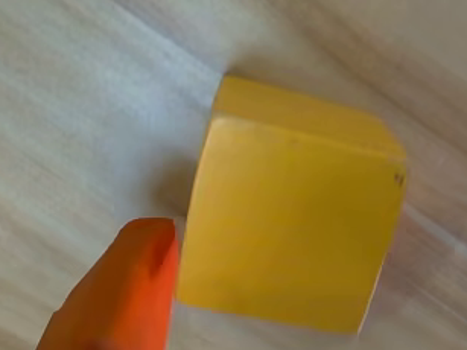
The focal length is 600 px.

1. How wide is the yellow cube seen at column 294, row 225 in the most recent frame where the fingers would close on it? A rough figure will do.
4 cm.
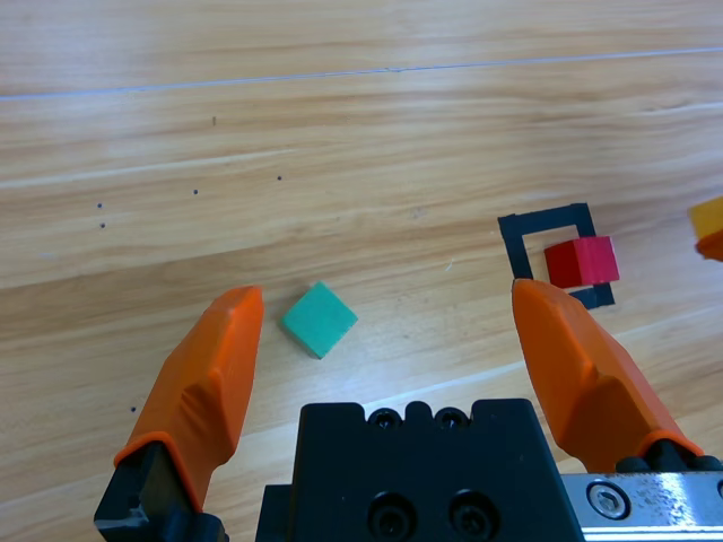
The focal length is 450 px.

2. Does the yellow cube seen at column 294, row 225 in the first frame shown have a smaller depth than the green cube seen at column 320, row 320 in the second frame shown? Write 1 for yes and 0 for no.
1
